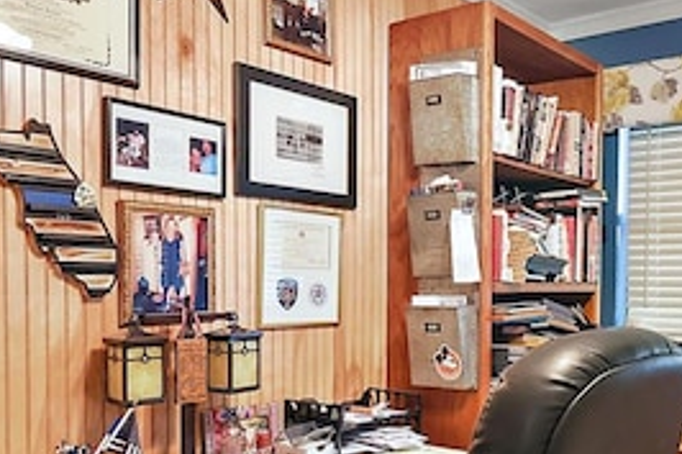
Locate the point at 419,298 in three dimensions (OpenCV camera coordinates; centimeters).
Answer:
(27, 24, 238)

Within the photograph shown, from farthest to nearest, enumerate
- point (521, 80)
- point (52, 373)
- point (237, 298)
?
point (521, 80) → point (237, 298) → point (52, 373)

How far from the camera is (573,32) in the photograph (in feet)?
10.6

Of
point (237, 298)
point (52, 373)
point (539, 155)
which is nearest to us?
point (52, 373)

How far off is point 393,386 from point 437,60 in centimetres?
112

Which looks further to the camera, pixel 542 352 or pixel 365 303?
pixel 365 303

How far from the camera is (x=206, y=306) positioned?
6.80 ft

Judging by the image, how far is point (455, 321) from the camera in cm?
227

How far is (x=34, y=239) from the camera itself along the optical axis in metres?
1.81

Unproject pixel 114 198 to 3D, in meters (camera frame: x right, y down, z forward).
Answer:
(-0.51, -0.05, 1.95)

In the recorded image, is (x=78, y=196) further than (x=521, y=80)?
No

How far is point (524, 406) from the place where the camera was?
90 cm

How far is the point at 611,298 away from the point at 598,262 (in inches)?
11.6

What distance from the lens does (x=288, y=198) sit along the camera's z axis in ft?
7.46

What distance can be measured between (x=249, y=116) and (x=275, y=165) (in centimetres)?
15

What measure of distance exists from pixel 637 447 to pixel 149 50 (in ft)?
5.15

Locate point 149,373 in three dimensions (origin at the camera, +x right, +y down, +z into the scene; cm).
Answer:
(-42, 35, 183)

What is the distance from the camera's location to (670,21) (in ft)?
9.49

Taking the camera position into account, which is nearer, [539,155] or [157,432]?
[157,432]

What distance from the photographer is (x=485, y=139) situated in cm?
228

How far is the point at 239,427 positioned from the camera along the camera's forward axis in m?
2.02

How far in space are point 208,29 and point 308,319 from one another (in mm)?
855

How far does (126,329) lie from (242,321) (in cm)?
32
